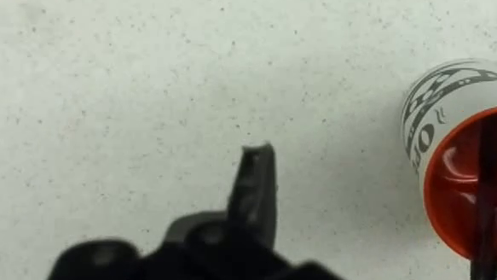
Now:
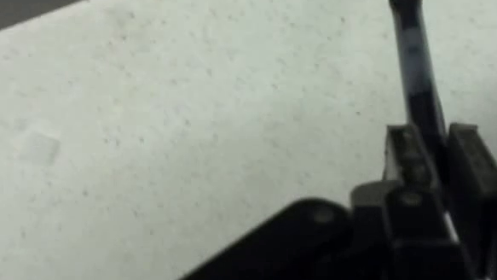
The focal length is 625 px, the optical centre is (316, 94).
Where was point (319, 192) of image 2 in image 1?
[190, 191]
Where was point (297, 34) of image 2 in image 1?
[191, 50]
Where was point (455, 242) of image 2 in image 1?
on the gripper
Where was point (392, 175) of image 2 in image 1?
on the gripper
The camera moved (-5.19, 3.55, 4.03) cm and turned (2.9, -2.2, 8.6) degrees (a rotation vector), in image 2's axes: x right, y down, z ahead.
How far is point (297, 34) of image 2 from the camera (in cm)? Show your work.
Match in image 1: (191, 50)
Lens distortion: small
Without the rotation = (191, 50) rotated by (-2.9, 2.2, -8.6) degrees = (213, 99)
Parallax in x = 213 − 297 = -84 px
Pixels from centre = 213 − 316 = -103 px
Depth = (focal length × move right − pixels from centre × move ahead) / parallax = (625 × (-5.19) − (-103) × 4.03) / (-84) = (-3243.75 − (-415.09)) / (-84) = -2828.66 / (-84) = 33.7 cm
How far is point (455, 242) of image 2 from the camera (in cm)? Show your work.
Match in image 1: it moves with the camera, so can't triangulate
Depth by eye ≈ 10.6 cm
